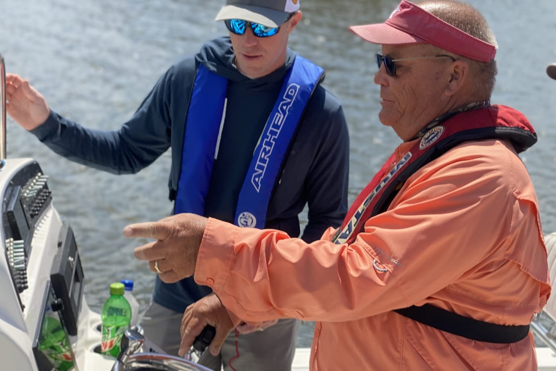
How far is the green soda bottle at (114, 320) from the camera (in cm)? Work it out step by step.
Endpoints: (116, 282), (116, 357)
Physical size ≈ 23.4 cm
Apparent size = 357 - 282 = 75 px
Focal length ≈ 810 px
Distance = focal length × physical size / apparent size = 810 × 23.4 / 75 = 252.7 cm
